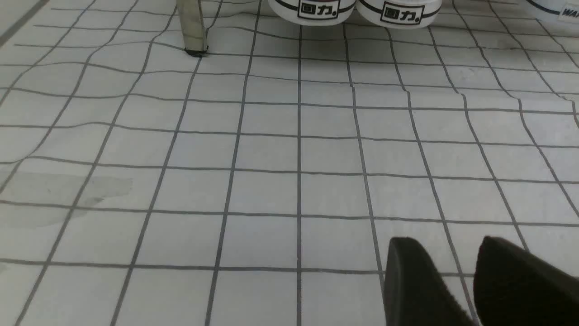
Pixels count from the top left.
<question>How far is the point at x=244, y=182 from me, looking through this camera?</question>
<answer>Roughly 30.6 cm.</answer>
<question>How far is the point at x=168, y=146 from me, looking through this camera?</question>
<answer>Roughly 33.0 cm.</answer>
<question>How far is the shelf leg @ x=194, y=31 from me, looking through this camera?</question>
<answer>Roughly 41.0 cm.</answer>
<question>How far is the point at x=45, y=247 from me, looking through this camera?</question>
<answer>Roughly 26.0 cm.</answer>
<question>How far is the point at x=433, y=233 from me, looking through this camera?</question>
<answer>Roughly 27.9 cm.</answer>
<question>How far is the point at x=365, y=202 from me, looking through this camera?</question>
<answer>Roughly 29.7 cm.</answer>
